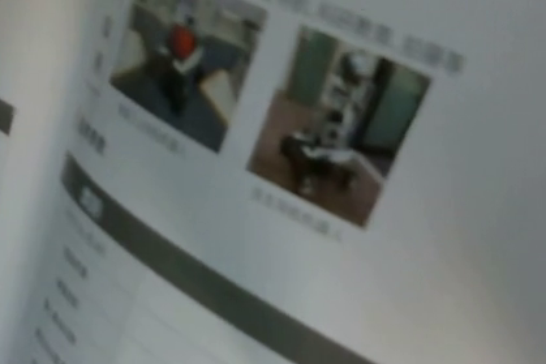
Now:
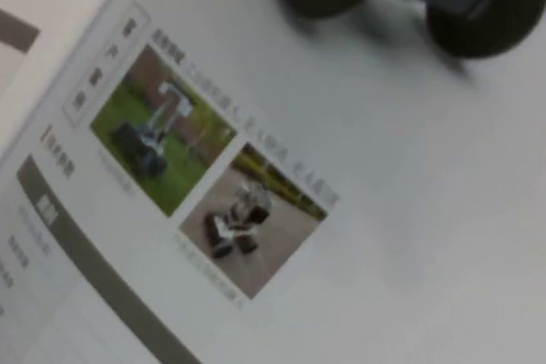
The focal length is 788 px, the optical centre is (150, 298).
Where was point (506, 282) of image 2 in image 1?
out of view
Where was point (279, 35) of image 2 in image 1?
out of view
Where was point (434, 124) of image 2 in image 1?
out of view
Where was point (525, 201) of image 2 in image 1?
out of view
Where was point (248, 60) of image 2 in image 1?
out of view
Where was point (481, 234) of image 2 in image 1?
out of view
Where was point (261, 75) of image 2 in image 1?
out of view
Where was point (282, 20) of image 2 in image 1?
out of view
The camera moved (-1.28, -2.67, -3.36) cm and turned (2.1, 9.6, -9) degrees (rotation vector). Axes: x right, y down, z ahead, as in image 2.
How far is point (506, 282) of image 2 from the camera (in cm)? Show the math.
In image 1: out of view, so can't triangulate
Depth by eye: about 17.4 cm
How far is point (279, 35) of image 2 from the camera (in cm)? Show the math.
In image 1: out of view, so can't triangulate
Depth by eye: about 19.9 cm
